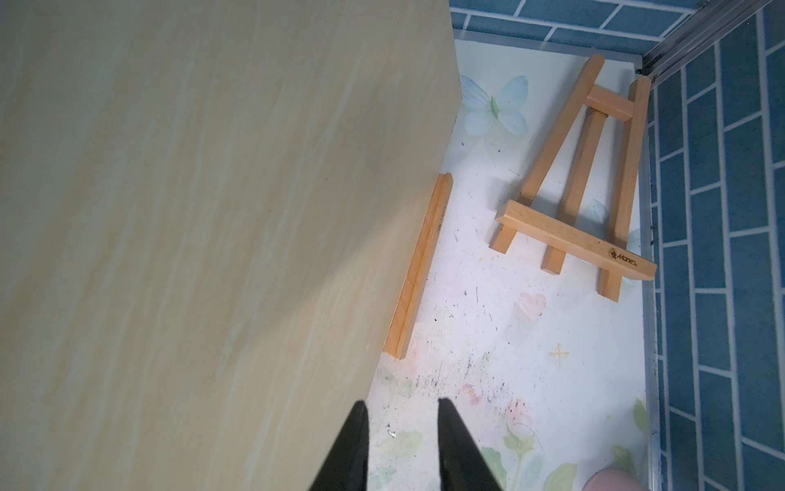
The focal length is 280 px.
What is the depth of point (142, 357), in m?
0.084
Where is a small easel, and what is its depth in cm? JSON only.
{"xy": [565, 239], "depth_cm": 32.5}
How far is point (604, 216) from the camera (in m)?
0.381
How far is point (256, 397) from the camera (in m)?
0.134
